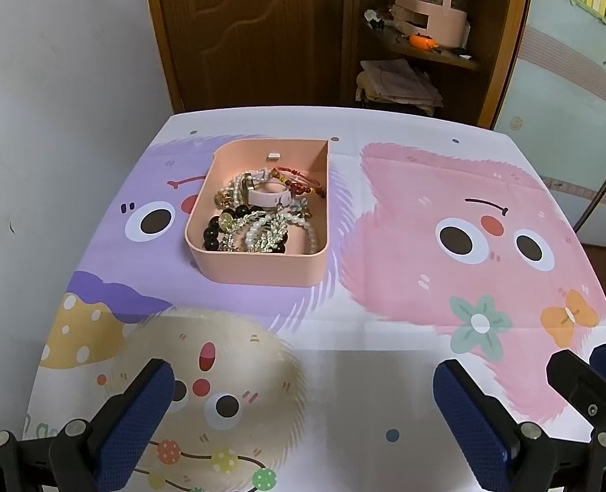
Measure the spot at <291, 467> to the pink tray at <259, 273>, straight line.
Roughly 6.4 in
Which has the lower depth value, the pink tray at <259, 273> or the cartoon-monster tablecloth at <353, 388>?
The cartoon-monster tablecloth
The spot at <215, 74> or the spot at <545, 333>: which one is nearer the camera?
The spot at <545, 333>
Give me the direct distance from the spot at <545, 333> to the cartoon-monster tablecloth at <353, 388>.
Roughly 8.5 in
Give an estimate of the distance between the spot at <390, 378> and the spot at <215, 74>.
Roughly 60.7 in
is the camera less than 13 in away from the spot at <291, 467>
Yes
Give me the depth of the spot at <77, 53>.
Roughly 25.7 in
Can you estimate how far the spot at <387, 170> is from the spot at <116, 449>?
Roughly 16.2 in
